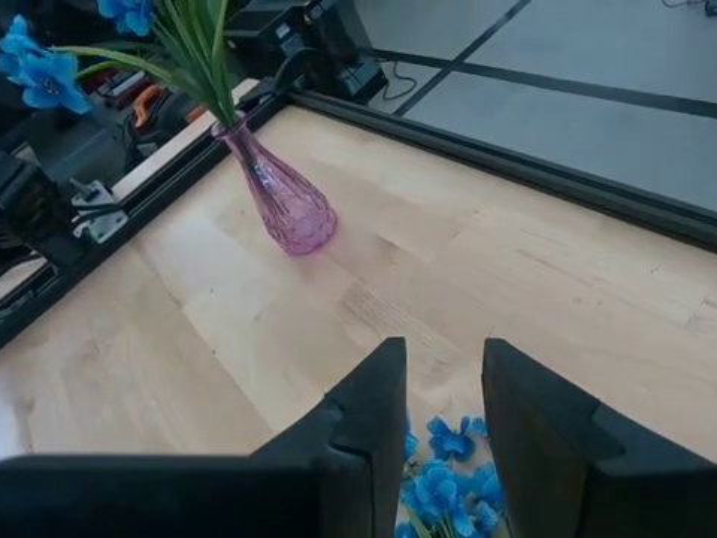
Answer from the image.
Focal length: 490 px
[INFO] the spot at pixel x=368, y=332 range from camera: 41 cm.
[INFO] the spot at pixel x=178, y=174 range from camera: 72 cm.
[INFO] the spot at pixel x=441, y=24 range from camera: 276 cm.
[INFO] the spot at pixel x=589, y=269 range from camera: 35 cm.
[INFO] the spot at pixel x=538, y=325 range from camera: 34 cm.
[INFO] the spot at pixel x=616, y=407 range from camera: 28 cm.
